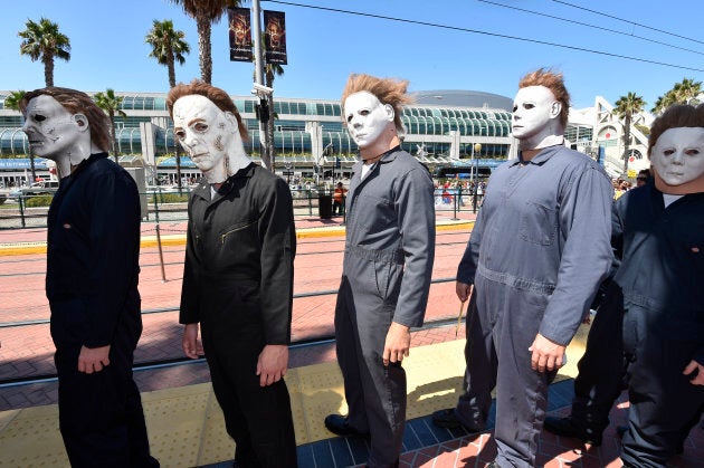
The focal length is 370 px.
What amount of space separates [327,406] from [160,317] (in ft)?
11.2

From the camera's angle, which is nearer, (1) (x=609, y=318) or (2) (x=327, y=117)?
(1) (x=609, y=318)

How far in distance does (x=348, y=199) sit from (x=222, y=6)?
634 inches

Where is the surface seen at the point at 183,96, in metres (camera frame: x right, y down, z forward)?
(-0.83, -0.68, 1.83)

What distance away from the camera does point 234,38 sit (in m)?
9.91

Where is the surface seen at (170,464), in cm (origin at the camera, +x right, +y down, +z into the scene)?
(-118, 150, 243)

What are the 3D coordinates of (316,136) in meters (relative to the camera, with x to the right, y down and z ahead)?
(-5.81, -16.06, 61.47)

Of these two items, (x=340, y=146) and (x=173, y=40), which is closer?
(x=173, y=40)

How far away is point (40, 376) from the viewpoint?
3463mm

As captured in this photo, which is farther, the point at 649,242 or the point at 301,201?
the point at 301,201

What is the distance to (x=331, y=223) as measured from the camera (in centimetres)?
1392

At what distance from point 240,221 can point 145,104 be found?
71115 mm

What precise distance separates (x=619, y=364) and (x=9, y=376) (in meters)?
5.18

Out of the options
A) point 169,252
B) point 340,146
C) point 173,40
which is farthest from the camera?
point 340,146

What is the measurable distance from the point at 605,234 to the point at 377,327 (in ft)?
3.92

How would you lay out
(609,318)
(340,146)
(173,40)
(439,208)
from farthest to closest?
(340,146), (173,40), (439,208), (609,318)

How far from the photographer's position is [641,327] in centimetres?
196

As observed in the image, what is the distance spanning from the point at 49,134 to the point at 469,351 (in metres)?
2.67

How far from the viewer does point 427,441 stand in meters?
2.58

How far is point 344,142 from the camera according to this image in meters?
66.7

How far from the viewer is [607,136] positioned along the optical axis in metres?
61.9

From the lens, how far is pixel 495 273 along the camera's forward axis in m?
2.08

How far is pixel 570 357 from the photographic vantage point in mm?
3799
